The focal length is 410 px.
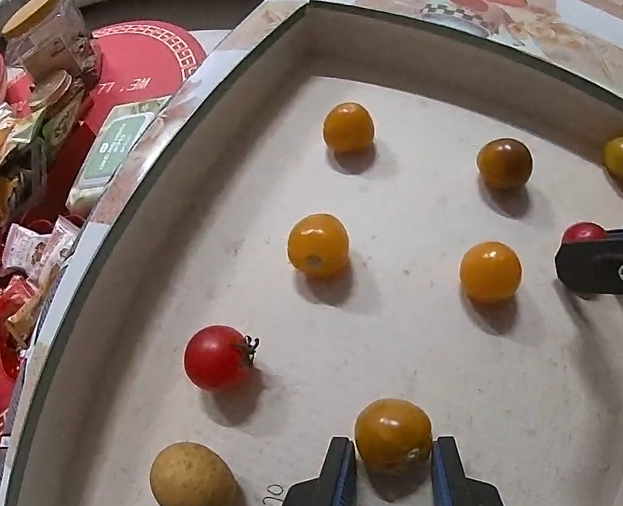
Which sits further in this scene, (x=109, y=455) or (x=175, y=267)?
(x=175, y=267)

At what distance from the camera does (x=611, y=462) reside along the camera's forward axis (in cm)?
10.3

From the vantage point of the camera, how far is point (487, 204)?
156 millimetres

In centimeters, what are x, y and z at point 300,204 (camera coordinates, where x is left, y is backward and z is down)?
(0.5, -16.5, -2.0)

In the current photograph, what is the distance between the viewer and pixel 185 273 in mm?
158

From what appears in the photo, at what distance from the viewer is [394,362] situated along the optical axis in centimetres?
13.0

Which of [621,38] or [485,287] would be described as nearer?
[485,287]

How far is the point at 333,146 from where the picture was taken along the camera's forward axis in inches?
6.60

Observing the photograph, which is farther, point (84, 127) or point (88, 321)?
point (84, 127)

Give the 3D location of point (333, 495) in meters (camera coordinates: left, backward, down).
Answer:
(-0.003, -0.084, 0.056)

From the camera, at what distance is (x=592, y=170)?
0.163 metres

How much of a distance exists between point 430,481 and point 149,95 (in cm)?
57.7

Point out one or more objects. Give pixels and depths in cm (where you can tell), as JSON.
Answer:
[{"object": "stemmed red tomato", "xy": [216, 358], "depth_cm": 12.0}, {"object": "orange-yellow tomato", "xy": [393, 436], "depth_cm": 10.2}, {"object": "brown tomato", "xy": [505, 164], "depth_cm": 14.5}, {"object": "red cherry tomato", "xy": [585, 233]}, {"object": "shallow white tray", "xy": [323, 16], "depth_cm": 19.0}]

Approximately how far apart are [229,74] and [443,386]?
15.1 cm

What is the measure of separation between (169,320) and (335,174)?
0.287ft

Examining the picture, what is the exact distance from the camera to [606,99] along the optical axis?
0.148 metres

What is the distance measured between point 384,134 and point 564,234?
0.089 metres

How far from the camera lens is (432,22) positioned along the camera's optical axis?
0.559ft
